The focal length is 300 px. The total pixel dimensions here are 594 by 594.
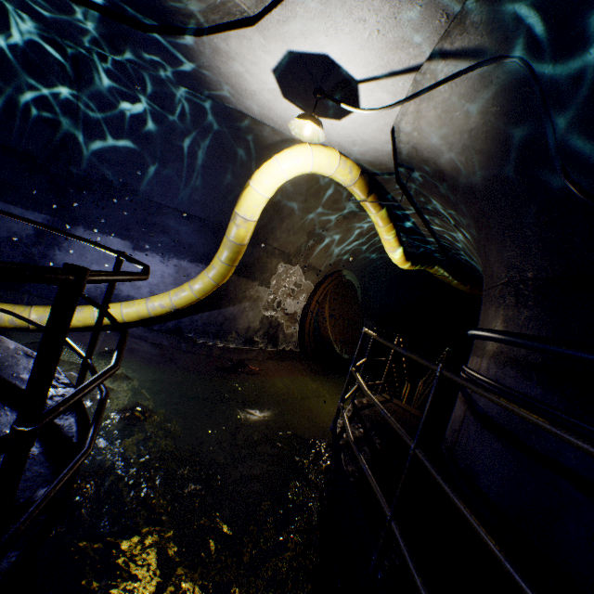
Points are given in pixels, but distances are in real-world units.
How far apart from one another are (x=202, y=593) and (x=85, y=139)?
6.86 metres

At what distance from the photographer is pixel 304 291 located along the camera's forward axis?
8.43m

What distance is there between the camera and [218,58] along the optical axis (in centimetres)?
355

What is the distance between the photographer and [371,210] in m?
5.75

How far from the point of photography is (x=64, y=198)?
577cm

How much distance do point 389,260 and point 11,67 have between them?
9.60m

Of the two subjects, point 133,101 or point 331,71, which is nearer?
point 331,71

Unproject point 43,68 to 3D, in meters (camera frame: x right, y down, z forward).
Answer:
(-4.00, -3.60, 4.68)

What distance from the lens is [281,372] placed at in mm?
7738

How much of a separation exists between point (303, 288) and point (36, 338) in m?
5.74

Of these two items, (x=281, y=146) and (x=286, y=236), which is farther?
(x=286, y=236)

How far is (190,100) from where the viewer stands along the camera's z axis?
4.74 meters

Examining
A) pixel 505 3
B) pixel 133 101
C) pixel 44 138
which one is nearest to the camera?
pixel 505 3

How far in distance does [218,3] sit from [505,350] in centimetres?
446

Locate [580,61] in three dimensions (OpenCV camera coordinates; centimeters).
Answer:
(194, -161, 203)

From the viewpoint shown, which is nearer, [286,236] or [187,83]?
[187,83]

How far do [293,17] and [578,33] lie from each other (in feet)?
7.14

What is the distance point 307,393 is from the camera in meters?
7.29

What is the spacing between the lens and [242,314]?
6.92m

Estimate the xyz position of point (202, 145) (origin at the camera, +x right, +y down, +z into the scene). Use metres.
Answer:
(-1.71, -2.75, 5.38)

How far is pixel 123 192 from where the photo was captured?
232 inches

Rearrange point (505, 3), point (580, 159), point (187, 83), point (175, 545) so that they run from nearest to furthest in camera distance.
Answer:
point (505, 3) → point (580, 159) → point (175, 545) → point (187, 83)

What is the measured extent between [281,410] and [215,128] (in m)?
5.41
